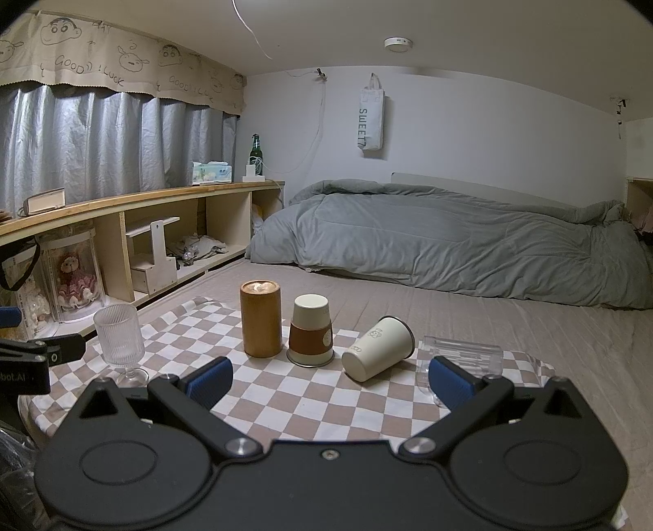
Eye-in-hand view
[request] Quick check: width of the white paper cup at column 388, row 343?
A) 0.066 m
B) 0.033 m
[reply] A
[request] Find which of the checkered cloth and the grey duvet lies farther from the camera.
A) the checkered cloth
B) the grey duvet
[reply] B
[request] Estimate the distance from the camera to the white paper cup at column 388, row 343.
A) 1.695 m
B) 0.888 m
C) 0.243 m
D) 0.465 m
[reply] D
